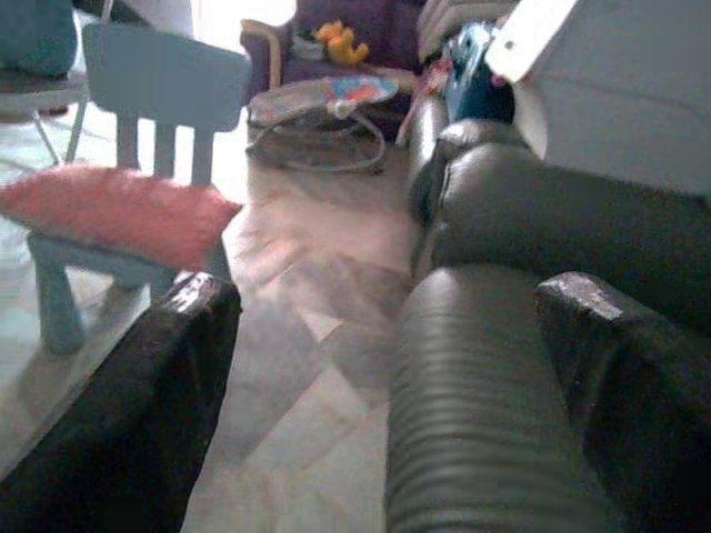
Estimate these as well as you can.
how much behind the surface at (449, 257) is the surface at (48, 343)
Reply in plain English.
Answer: Depth-wise, the surface at (48, 343) exceeds the surface at (449, 257) by 11.2 in.
What is the Euclidean distance between the surface at (423, 303) and the surface at (48, 343)? Reply in plain English.
Answer: The direct distance between the surface at (423, 303) and the surface at (48, 343) works out to 33.0 in.
How far away does the surface at (491, 289) sit from the point where this was shot? Reply in plain English.
Answer: Relative to the camera, the surface at (491, 289) sits at a depth of 24.7 in.
Which of the surface at (134, 119) and the surface at (423, 303) is the camera farther from? Reply in plain English.
Answer: Depth comparison of the surface at (134, 119) and the surface at (423, 303): the farther is the surface at (134, 119).
Farther one, the surface at (40, 371) or the surface at (310, 332)? Reply in plain English.
Answer: Of the surface at (40, 371) and the surface at (310, 332), the camera is farther from the surface at (310, 332).
How far from the surface at (449, 257) is the surface at (310, 332)? Reply in plain English.
Answer: A straight line from the surface at (310, 332) to the surface at (449, 257) would be 21.9 in long.
